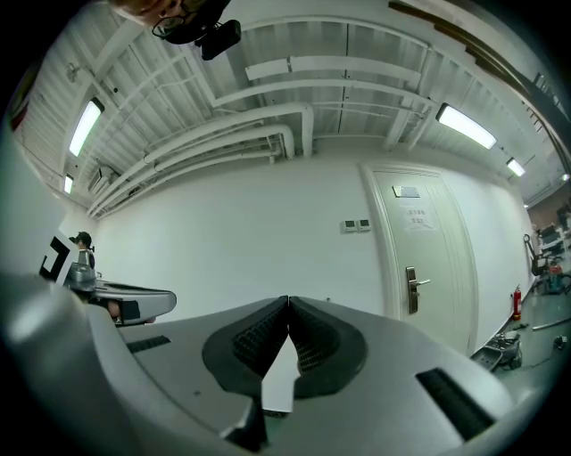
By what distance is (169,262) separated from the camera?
1044 mm

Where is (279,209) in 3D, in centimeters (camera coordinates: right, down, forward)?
(-6.9, -15.0, 107.4)

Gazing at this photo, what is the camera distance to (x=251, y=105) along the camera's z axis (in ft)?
3.034

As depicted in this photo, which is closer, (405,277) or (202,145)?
(405,277)

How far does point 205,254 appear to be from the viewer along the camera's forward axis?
3.362 feet

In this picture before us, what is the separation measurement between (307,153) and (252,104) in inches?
27.22

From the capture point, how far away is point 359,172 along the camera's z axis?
111.7 centimetres

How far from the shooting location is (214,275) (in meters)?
0.954

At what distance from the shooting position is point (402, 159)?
1.122 metres

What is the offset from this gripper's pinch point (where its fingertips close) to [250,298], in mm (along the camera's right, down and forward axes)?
(-260, 444, 760)

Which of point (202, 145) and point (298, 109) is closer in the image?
point (298, 109)

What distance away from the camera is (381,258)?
842 millimetres

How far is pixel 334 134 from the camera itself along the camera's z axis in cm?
113.3

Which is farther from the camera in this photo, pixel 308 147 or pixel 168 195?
pixel 168 195

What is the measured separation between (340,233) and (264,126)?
3.521ft

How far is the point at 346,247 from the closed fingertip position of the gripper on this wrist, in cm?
90.9

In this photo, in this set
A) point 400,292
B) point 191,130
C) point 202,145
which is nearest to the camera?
point 400,292

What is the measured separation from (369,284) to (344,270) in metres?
0.204

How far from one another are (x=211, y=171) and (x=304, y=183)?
107.6 cm

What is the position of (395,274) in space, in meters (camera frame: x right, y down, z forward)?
(0.763, 0.331, 0.783)

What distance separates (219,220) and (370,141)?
6.020 feet

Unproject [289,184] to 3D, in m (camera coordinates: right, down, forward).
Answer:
(0.011, -0.383, 1.151)

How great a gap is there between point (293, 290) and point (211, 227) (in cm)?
87.2

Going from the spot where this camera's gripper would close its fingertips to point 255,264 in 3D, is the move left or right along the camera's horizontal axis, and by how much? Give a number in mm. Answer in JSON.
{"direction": "left", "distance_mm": 230}

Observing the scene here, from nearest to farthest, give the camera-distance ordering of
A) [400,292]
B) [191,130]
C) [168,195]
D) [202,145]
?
[400,292] → [191,130] → [202,145] → [168,195]

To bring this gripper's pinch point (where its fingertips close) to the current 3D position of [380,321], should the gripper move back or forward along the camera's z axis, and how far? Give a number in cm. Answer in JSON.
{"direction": "back", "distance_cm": 5.2}

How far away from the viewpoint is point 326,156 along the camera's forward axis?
4.023 feet
